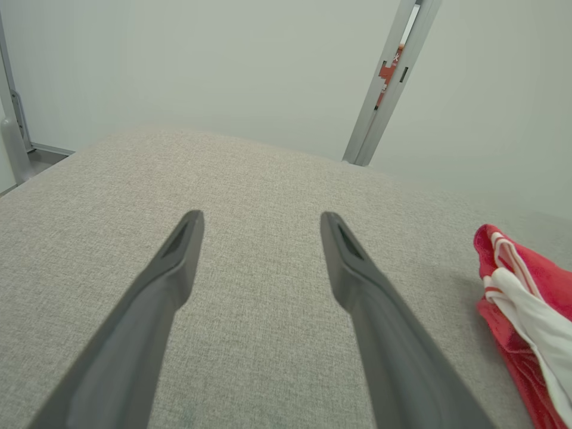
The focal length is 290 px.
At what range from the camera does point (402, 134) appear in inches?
31.00

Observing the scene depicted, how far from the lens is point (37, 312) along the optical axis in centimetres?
16.8

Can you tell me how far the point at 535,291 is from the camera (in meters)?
0.216

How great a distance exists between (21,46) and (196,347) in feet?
3.173

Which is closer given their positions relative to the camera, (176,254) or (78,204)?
(176,254)

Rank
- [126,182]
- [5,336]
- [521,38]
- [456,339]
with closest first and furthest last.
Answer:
[5,336] → [456,339] → [126,182] → [521,38]

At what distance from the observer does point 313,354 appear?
19.7 cm

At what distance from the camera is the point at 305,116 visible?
0.766 metres

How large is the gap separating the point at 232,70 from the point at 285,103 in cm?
15.9

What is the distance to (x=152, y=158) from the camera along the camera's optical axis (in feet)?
1.147

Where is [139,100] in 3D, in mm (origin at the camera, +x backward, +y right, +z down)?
(-742, -400, -315)

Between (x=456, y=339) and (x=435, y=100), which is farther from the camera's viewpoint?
(x=435, y=100)

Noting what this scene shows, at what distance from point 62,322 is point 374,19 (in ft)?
2.518

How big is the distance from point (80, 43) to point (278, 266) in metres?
0.822

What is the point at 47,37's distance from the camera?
64.8cm

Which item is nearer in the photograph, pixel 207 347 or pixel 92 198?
pixel 207 347

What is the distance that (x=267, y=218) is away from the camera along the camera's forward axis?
11.54 inches

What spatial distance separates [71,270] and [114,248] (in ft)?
0.111

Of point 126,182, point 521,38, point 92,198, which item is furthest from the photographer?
point 521,38

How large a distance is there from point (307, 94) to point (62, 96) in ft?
2.256

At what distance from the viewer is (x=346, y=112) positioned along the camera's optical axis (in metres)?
0.760

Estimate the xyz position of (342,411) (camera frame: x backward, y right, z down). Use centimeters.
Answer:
(-17.7, 3.3, 11.6)

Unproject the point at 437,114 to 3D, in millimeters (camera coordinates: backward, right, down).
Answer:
(-758, 375, -250)
